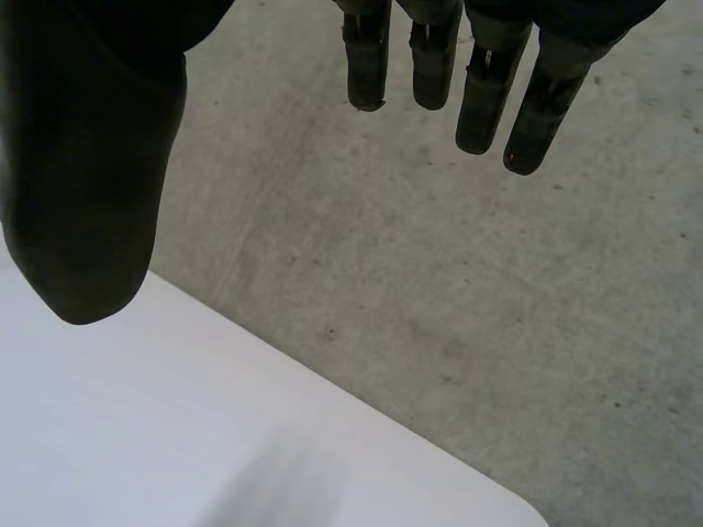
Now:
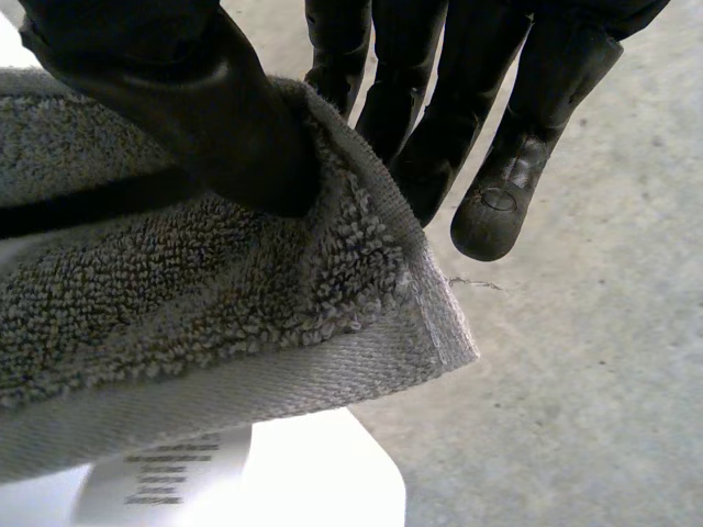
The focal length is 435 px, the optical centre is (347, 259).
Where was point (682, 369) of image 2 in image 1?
out of view
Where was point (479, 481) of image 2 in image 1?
[629, 494]
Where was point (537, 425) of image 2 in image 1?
[672, 413]
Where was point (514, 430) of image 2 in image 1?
[647, 426]
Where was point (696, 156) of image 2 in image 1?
out of view
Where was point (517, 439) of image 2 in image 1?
[655, 435]
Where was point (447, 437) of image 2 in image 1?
[574, 455]
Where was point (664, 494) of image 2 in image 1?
out of view
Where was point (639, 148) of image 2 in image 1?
[670, 84]
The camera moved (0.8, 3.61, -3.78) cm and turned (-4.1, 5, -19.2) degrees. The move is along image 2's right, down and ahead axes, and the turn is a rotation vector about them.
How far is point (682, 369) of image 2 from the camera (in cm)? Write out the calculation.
Same point in image 1: out of view, so can't triangulate
Estimated depth ~ 67.7 cm
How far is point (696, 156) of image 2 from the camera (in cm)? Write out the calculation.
Same point in image 1: out of view, so can't triangulate
Estimated depth ~ 63.5 cm
